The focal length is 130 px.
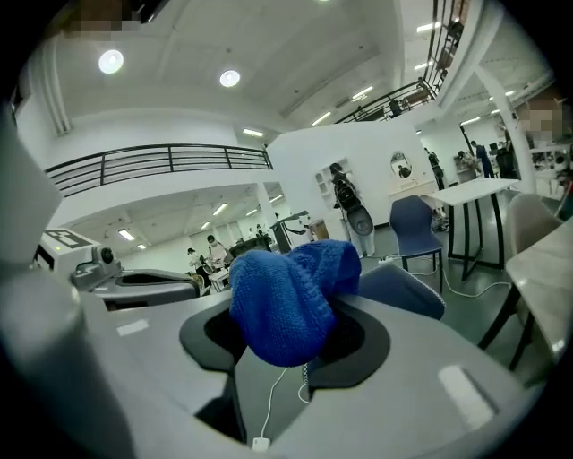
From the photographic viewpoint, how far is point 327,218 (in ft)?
10.088

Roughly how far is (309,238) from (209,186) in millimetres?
2590

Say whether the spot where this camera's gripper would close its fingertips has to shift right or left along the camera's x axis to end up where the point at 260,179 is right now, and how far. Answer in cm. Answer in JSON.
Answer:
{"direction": "left", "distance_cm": 71.2}

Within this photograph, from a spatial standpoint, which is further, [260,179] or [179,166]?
[260,179]

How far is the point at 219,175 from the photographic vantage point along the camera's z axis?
2.973m

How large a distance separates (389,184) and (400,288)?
9.913 feet

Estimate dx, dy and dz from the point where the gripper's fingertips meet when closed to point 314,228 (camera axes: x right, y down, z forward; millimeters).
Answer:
(726, -5, 3176)

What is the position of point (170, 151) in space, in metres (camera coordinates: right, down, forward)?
(-2.568, -1.681, 2.265)

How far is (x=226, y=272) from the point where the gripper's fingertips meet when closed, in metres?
2.904

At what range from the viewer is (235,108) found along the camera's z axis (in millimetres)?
3714

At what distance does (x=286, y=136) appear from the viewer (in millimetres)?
3600

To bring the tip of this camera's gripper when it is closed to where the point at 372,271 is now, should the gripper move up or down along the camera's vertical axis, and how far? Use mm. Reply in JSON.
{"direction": "down", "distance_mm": 78}

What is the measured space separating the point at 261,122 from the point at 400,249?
236.25 inches

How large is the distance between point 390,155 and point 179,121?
5343mm

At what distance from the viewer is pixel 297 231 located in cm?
298.5

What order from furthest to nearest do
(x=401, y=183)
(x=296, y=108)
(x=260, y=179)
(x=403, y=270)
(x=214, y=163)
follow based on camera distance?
(x=296, y=108) → (x=260, y=179) → (x=214, y=163) → (x=401, y=183) → (x=403, y=270)

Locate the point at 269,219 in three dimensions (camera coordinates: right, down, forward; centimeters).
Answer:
(-43.5, -19.7, 379.7)

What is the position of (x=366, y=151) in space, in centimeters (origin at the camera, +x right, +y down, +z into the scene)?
(178.3, -162.8, 250.5)

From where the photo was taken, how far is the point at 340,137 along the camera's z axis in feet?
8.982

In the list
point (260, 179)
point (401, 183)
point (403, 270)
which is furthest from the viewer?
point (260, 179)

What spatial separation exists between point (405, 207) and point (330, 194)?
7.089 ft

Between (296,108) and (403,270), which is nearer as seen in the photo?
(403,270)

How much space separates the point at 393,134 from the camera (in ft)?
6.902

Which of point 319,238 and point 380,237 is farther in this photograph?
point 319,238

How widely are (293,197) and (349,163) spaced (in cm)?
179.4

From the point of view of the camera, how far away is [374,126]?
7.424ft

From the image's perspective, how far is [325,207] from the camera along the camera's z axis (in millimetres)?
3333
